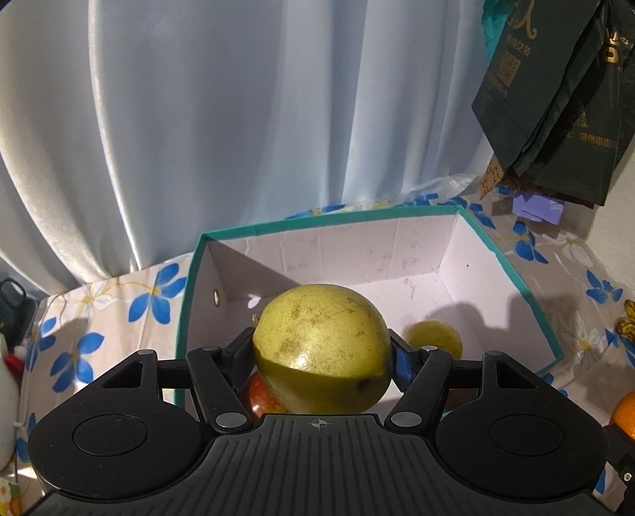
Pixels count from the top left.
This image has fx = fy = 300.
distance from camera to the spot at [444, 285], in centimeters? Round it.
36 cm
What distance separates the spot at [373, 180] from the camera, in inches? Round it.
19 in
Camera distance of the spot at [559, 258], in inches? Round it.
15 in
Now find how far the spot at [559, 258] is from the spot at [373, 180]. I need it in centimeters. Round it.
36 cm
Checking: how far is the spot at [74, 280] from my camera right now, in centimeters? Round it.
36 cm
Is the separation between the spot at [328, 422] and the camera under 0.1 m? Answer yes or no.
Yes
